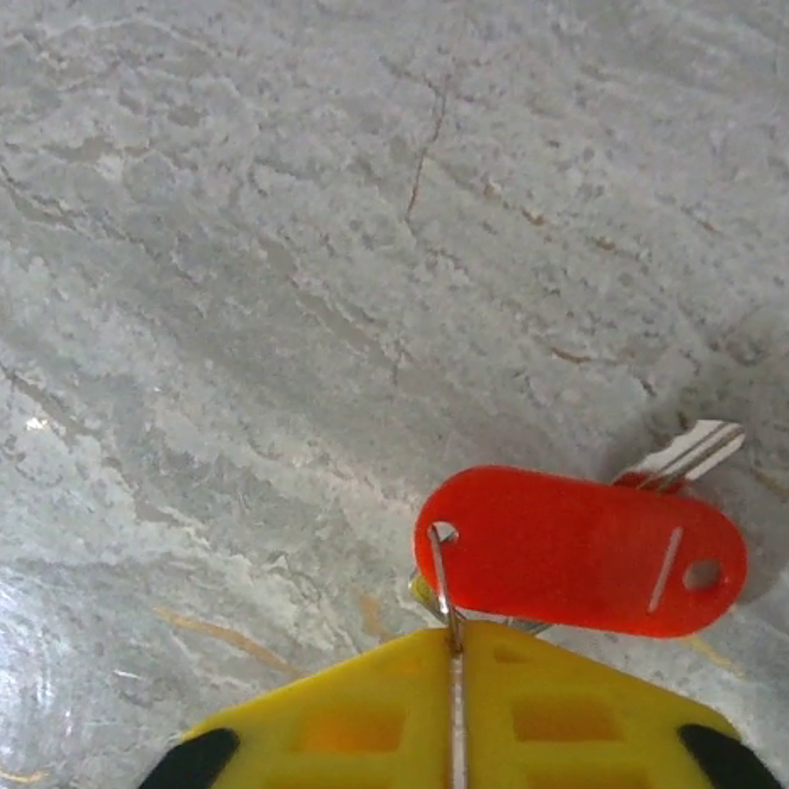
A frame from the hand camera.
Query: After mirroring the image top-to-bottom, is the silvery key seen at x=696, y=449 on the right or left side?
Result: right
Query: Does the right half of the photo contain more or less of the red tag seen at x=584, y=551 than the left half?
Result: more
